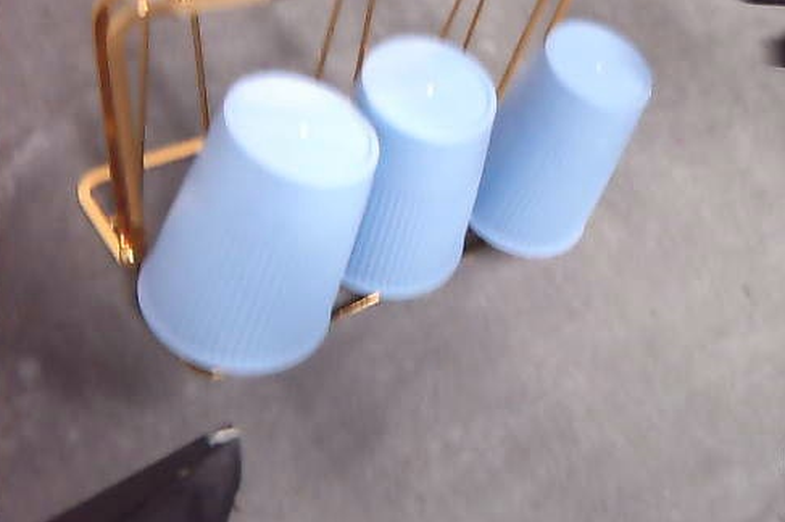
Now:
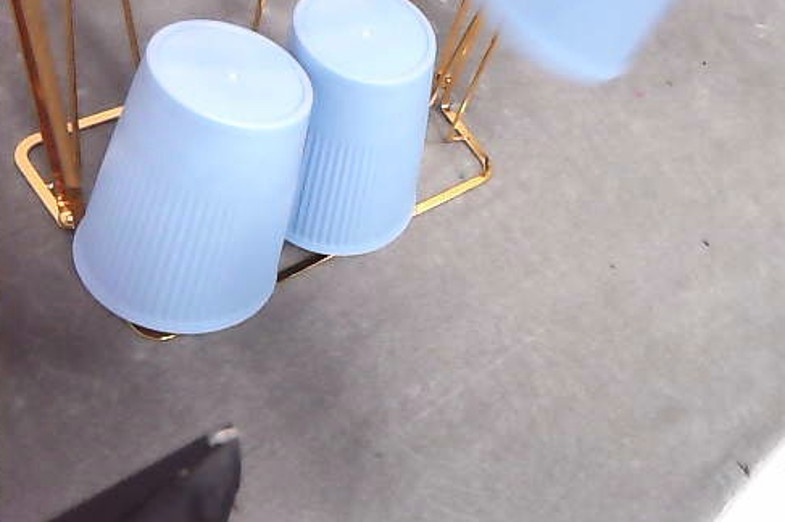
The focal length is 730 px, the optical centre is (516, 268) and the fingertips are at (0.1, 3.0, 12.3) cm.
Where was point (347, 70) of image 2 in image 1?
[412, 124]
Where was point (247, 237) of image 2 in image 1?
[305, 281]
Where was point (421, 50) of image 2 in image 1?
[482, 105]
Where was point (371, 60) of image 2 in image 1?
[435, 115]
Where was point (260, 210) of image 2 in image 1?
[319, 256]
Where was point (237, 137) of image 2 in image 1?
[305, 189]
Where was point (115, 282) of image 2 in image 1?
[177, 322]
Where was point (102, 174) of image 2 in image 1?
[170, 218]
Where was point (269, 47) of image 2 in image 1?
[338, 101]
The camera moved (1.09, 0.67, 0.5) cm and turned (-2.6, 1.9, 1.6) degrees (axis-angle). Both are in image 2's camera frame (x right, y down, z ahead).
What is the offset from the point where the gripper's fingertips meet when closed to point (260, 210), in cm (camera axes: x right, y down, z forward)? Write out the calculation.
In image 1: (319, 256)
Lens distortion: small
Without the rotation = (319, 256) rotated by (2.6, -1.9, -1.6) degrees = (292, 228)
Disparity in x = 292 - 260 = 32 px
Pixels from centre = 292 - 516 = -224 px
Depth = (focal length × move right - pixels from centre × move ahead) / disparity = (730 × 1.09 - (-224) × 0.5) / 32 = (795.7 - (-112)) / 32 = 907.7 / 32 = 28.4 cm
Right of the camera = (x - centre x) × depth / focal length = (260 - 516) × 28.4 / 730 = -10.0 cm
Down from the camera = (y - centre y) × depth / focal length = (210 - 268) × 28.4 / 730 = -2.3 cm
Offset = (right, down, depth) - fingertips = (-10.0, -2.3, 28.4) - (0.1, 3.0, 12.3) = (-10.1, -5.3, 16.1) cm
Would closing now pinch that exact spot? no
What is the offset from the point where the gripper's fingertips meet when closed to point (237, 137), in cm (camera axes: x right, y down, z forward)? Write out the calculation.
In image 1: (305, 189)
Lens distortion: small
Without the rotation = (305, 189) rotated by (2.6, -1.9, -1.6) degrees = (275, 161)
Disparity in x = 275 - 237 = 38 px
Pixels from centre = 275 - 516 = -241 px
Depth = (focal length × move right - pixels from centre × move ahead) / disparity = (730 × 1.09 - (-241) × 0.5) / 38 = (795.7 - (-120.5)) / 38 = 916.2 / 38 = 24.1 cm
Right of the camera = (x - centre x) × depth / focal length = (237 - 516) × 24.1 / 730 = -9.2 cm
Down from the camera = (y - centre y) × depth / focal length = (137 - 268) × 24.1 / 730 = -4.3 cm
Offset = (right, down, depth) - fingertips = (-9.2, -4.3, 24.1) - (0.1, 3.0, 12.3) = (-9.3, -7.3, 11.8) cm
Would closing now pinch that exact spot? no
